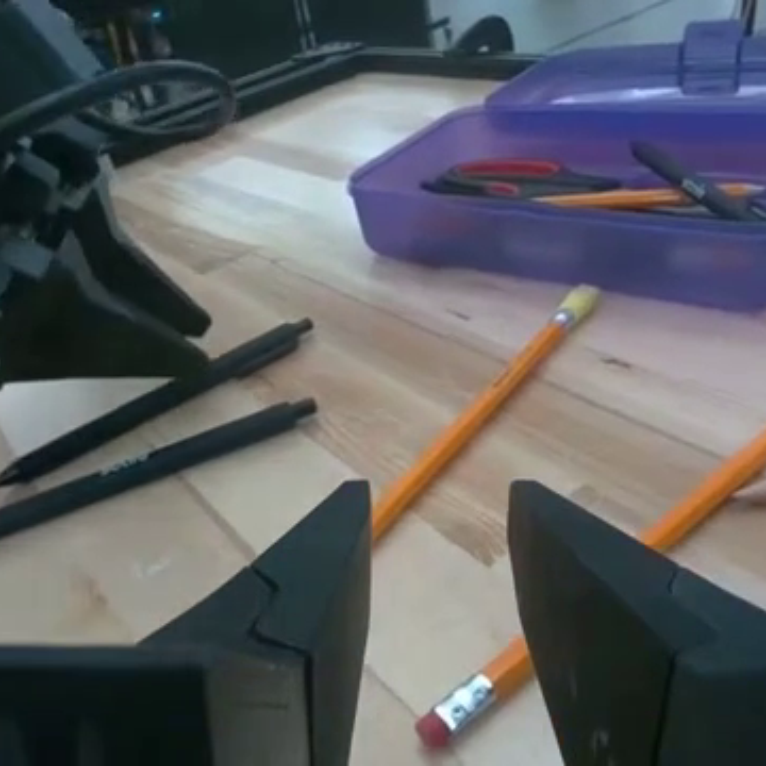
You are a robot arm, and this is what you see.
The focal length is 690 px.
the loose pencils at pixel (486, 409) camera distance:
24.4cm.
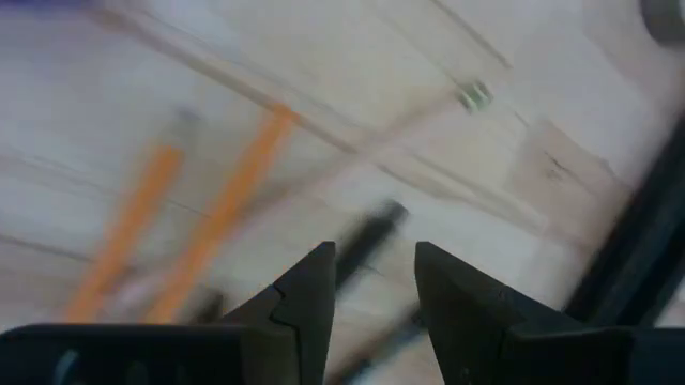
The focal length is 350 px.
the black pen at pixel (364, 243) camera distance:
16.1cm.
